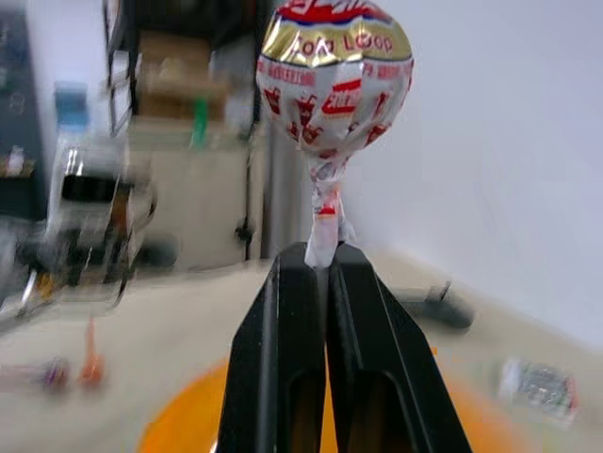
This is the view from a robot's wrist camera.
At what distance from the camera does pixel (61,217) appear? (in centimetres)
28 cm
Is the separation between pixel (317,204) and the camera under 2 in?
no
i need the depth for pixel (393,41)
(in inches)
3 in
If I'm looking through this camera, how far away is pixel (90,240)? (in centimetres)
29 cm
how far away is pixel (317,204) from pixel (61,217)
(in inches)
11 in
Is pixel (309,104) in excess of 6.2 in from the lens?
no
